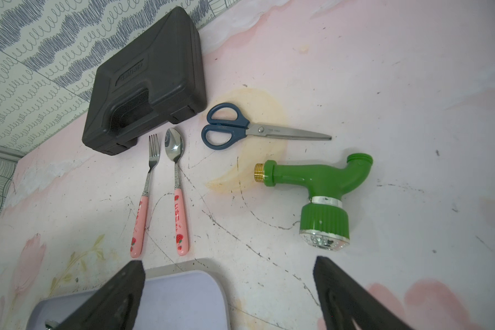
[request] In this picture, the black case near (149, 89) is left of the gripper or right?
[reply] Left
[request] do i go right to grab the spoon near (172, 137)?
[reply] No
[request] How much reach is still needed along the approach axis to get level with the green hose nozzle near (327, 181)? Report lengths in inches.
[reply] 3.3 inches
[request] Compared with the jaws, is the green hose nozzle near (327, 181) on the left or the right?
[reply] Right
